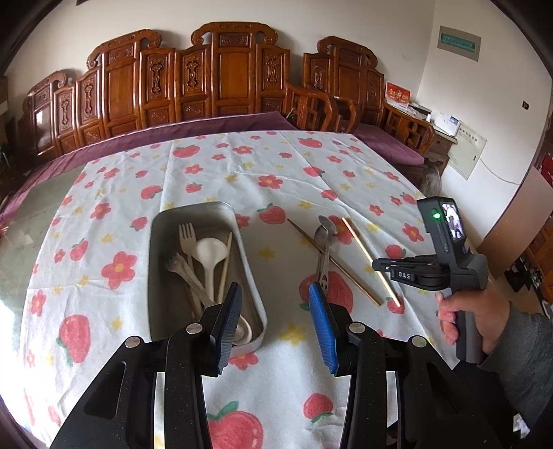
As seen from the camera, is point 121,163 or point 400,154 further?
point 400,154

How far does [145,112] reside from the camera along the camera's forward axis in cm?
92.4

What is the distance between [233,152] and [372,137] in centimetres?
91.4

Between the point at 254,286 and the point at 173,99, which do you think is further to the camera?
the point at 173,99

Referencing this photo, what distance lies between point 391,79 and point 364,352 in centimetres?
201.7

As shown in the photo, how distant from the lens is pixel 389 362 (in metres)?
0.063

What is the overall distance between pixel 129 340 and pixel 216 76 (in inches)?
52.79

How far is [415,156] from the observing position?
3.325ft

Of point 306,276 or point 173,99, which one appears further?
point 173,99

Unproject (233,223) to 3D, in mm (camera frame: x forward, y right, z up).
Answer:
(304, -62, 17)

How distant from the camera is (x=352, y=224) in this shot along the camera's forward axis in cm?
38.3

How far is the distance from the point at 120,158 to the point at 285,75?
1.083 m

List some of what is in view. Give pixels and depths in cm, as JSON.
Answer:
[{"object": "worktop", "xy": [276, 166], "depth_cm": 49.8}, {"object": "rectangular metal tray", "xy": [153, 276], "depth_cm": 22.3}, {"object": "pale plastic utensils", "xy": [204, 263], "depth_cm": 26.8}]

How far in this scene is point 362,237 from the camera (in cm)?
36.4

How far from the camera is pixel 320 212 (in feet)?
1.296

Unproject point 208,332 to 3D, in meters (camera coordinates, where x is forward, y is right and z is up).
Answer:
(0.078, -0.028, -0.040)

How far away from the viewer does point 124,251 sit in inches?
11.22

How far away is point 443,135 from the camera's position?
1.112 metres
